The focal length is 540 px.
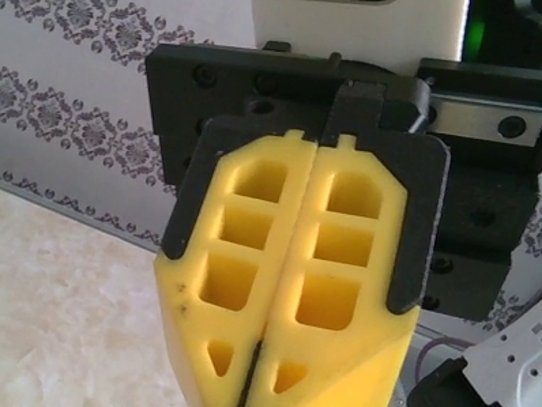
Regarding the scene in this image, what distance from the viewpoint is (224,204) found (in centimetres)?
11.0

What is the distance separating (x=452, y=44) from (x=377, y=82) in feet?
0.075

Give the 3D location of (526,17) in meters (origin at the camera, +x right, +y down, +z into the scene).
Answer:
(0.087, -0.064, 0.199)

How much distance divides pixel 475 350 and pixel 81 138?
19.98 inches

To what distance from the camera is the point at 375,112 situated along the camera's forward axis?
4.75 inches

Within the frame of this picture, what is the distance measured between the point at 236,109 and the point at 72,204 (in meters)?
0.627

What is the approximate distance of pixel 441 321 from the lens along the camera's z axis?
2.633 feet

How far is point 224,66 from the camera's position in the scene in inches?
5.33

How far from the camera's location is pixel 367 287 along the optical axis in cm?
9.9

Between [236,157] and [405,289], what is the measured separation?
0.044 m

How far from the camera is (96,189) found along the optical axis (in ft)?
2.300

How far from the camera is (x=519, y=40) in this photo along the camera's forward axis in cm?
20.4

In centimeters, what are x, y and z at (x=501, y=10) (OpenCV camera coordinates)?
(8.2, -6.9, 20.8)

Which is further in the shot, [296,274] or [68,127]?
[68,127]

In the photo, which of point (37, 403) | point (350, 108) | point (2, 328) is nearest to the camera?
point (350, 108)

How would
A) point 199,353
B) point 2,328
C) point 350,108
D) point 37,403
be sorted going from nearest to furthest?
point 199,353 < point 350,108 < point 37,403 < point 2,328

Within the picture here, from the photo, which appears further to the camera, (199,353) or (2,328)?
(2,328)

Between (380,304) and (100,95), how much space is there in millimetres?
613

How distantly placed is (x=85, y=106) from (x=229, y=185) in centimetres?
59.4

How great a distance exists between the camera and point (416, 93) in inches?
4.97

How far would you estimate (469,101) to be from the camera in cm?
13.5

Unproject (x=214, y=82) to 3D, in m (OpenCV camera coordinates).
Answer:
(-0.015, -0.031, 0.140)

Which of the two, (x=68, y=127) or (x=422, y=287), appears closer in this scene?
(x=422, y=287)
